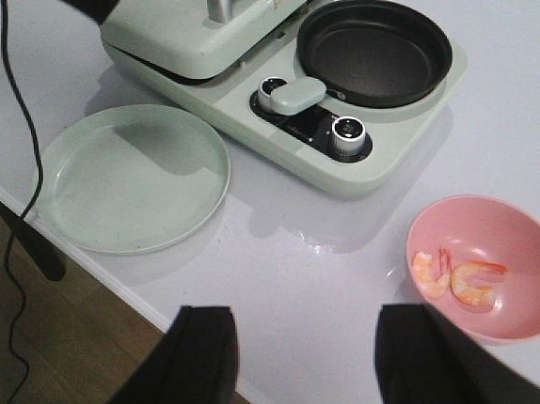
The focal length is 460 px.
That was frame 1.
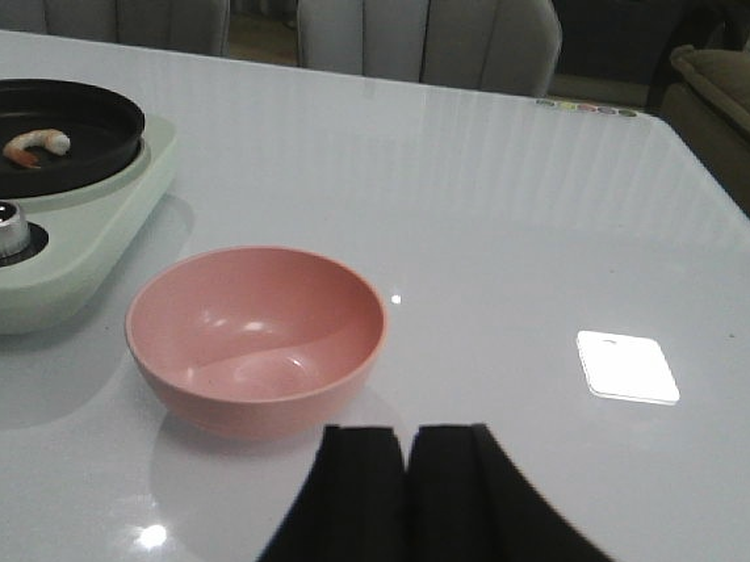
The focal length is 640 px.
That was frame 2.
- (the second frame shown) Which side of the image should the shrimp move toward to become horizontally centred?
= right
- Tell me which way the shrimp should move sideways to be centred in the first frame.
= left
